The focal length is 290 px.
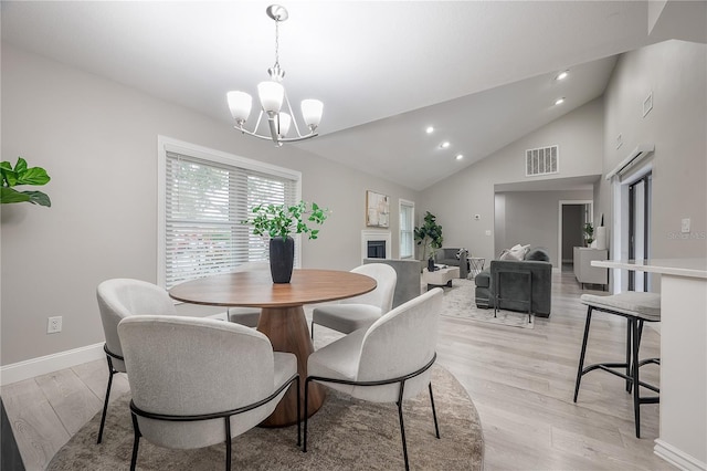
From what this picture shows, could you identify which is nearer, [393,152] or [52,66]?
[52,66]

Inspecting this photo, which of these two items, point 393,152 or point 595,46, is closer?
point 595,46

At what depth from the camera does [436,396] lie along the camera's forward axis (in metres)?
1.86

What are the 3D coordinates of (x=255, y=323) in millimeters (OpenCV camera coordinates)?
(-726, 652, 2145)

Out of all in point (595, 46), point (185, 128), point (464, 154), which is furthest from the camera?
point (464, 154)

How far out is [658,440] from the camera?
1.35 metres

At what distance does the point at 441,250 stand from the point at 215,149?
5919 millimetres

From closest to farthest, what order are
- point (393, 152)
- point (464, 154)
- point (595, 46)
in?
point (595, 46), point (393, 152), point (464, 154)

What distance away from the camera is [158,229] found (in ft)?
8.96

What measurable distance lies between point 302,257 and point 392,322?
3.29 metres

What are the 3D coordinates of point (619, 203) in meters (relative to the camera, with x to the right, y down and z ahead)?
(4.48, -0.53, 4.87)

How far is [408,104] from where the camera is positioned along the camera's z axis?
3.05 metres

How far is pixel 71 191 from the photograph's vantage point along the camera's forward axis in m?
2.24

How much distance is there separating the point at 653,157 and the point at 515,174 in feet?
12.5

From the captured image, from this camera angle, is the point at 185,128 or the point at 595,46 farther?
the point at 185,128

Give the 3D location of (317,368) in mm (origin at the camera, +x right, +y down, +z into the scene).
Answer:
(-160, 592, 1284)

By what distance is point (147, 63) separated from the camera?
7.54 feet

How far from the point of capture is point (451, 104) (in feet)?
14.8

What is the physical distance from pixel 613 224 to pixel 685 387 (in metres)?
4.84

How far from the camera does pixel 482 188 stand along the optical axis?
7.52 metres

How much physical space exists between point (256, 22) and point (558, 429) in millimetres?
3068

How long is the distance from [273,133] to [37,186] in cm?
178

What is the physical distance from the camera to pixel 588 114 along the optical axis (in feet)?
20.3
